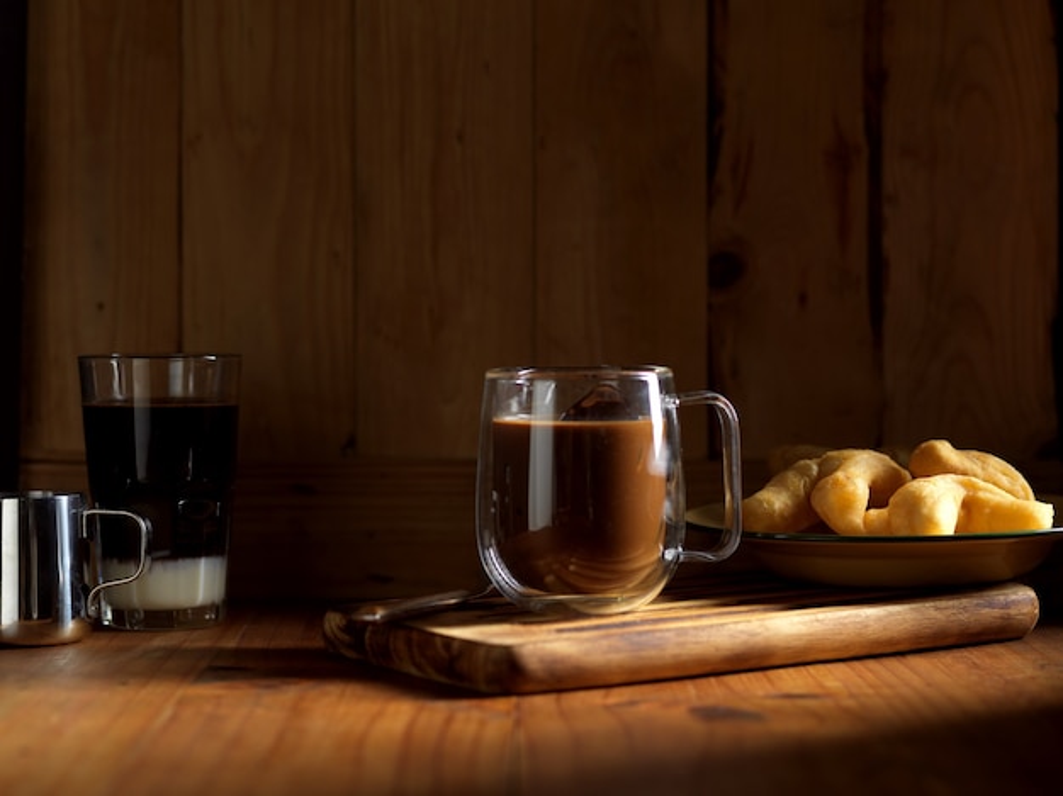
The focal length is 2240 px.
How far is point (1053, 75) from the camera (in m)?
1.200
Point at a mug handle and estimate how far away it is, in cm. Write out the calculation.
Pixel: (729, 476)
Edge pixels: (717, 392), (724, 559)
Size in pixels = sqrt((724 - 717)^2 + (559 - 392)^2) = 167 px
True size ≈ 7.7 cm
Depth = focal length * true size / size in pixels = 2240 * 7.7 / 167 = 103.3 cm
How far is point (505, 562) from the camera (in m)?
0.996
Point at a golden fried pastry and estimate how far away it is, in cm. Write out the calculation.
Pixel: (956, 510)
Edge pixels: (868, 511), (1053, 510)
Size in pixels = sqrt((1053 - 868)^2 + (511 - 510)^2) = 185 px
True size ≈ 8.6 cm
Depth = focal length * true size / size in pixels = 2240 * 8.6 / 185 = 104.1 cm
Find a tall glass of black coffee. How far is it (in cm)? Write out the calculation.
Pixel: (163, 482)
Edge pixels: (157, 357), (167, 628)
Size in pixels = sqrt((167 - 157)^2 + (628 - 357)^2) = 271 px
True size ≈ 13.1 cm
Depth = focal length * true size / size in pixels = 2240 * 13.1 / 271 = 108.3 cm
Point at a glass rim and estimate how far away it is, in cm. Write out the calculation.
Pixel: (576, 372)
Edge pixels: (486, 372), (671, 370)
Size in pixels = sqrt((671 - 486)^2 + (372 - 370)^2) = 185 px
True size ≈ 8.2 cm
Depth = focal length * true size / size in pixels = 2240 * 8.2 / 185 = 99.3 cm
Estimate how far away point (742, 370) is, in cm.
120.2
